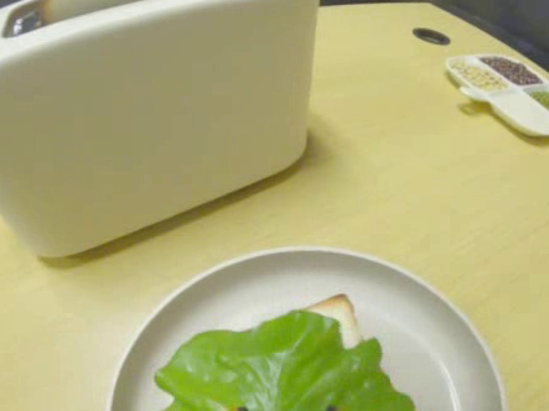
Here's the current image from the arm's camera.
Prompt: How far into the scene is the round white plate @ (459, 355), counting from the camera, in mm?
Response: 186 mm

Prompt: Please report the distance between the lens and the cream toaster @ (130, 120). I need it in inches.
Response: 7.4 in

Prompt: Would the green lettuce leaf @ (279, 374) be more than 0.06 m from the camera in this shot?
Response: yes

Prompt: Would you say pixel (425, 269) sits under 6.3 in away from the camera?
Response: no

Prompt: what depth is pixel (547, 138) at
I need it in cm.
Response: 36.0 cm

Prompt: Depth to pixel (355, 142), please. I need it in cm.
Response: 33.6 cm

